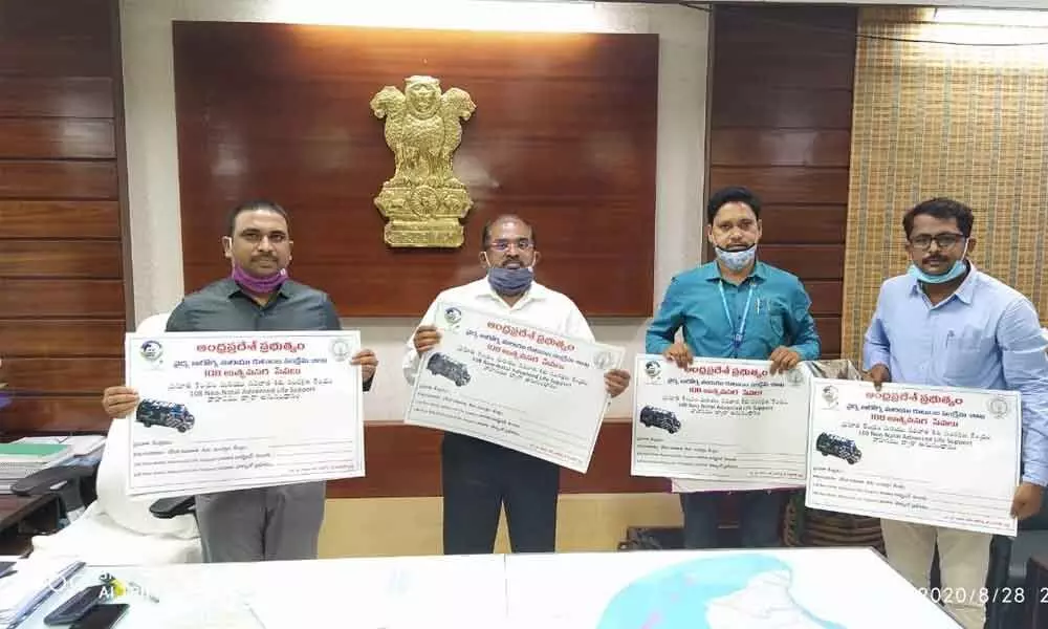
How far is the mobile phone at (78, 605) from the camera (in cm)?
131.3
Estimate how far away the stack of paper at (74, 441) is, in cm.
287.9
